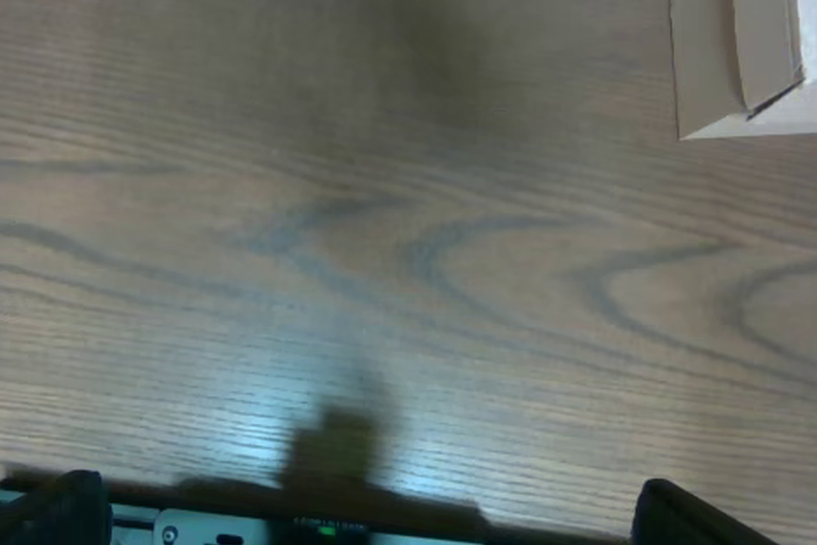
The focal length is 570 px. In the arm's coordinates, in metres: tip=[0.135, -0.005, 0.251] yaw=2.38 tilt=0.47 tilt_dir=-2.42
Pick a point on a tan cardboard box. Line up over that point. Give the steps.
Tan cardboard box: pixel (795, 58)
Going straight down, the gripper lands at: (347, 364)
Error right in the image ≈ 0.208 m
Error up in the image ≈ 0.154 m
Image right, in the arm's axes = (cos(yaw), sin(yaw)) = (cos(2.38), sin(2.38)) = (-0.724, 0.690)
Image up, in the arm's axes = (-sin(yaw), cos(yaw)) = (-0.690, -0.724)
Move = error right × image right + error up × image up = 0.208 × (-0.724, 0.690) + 0.154 × (-0.690, -0.724) = (-0.257, 0.032) m
New position = tip + move = (0.135, -0.005) + (-0.257, 0.032) = (-0.122, 0.027) m
Length of the move = √((-0.257)² + 0.032²) = 0.259 m
Lined up before moving (within 0.02 m)? 0.259 ≥ 0.02, so no
